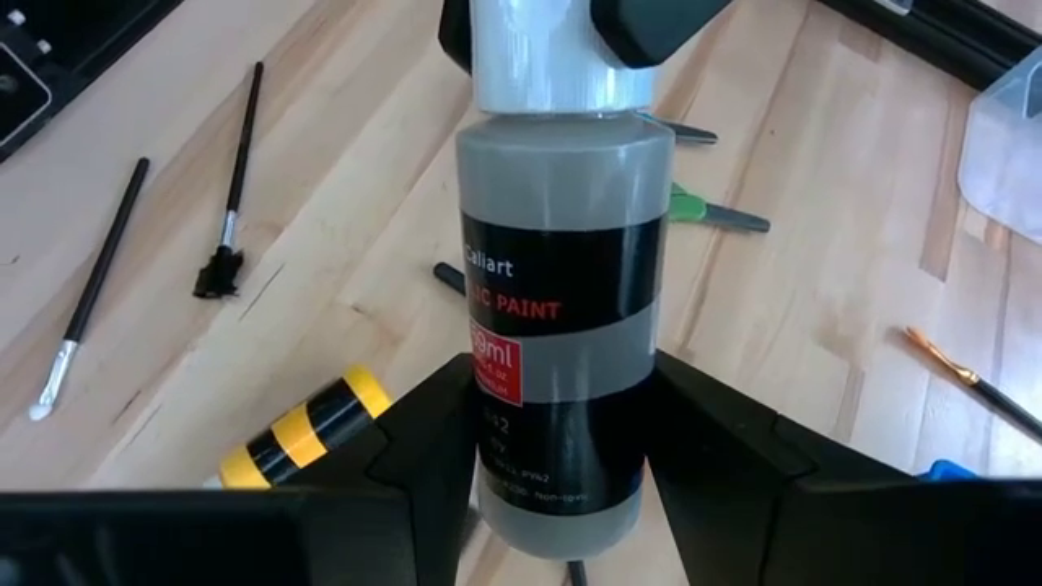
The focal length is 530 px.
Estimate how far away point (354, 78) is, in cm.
33.5
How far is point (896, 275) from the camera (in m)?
0.367
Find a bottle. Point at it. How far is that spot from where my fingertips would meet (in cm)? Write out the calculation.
Where the fingertips would meet: at (570, 379), depth ≈ 10.9 cm
Bottle: at (565, 160), depth ≈ 7.0 cm
Forward = object depth − fingertip depth = 7.0 − 10.9 = -3.9 cm
Right of the fingertips ≈ -0.4 cm
Down from the fingertips ≈ -3.5 cm
Distance = √(forward² + right² + down²) = √((-3.9)² + (-0.4)² + (-3.5)²) = 5.3 cm
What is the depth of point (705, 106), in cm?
38.4
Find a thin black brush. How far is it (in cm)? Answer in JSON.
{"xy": [215, 284], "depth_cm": 27.2}
